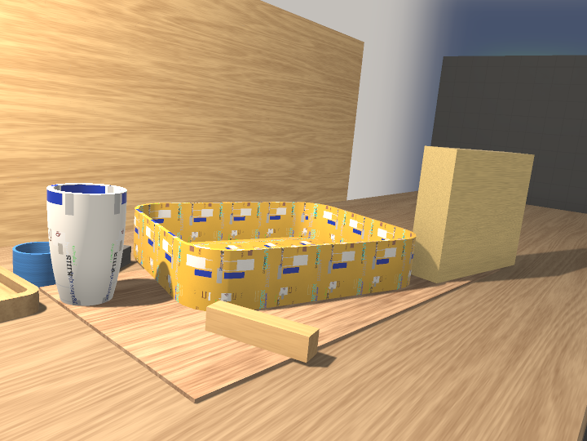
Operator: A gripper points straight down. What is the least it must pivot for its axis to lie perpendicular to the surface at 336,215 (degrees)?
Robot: 90
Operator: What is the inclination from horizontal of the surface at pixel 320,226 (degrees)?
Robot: 90
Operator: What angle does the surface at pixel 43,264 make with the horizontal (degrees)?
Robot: 90
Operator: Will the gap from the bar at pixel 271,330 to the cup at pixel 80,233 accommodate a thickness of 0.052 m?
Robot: Yes.
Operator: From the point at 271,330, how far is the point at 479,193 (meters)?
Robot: 0.318
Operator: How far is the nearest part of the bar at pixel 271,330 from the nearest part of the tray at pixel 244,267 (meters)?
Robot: 0.021
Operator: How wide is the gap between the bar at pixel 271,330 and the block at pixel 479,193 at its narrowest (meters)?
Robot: 0.229
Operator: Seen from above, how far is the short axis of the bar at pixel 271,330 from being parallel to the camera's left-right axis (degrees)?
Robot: 64
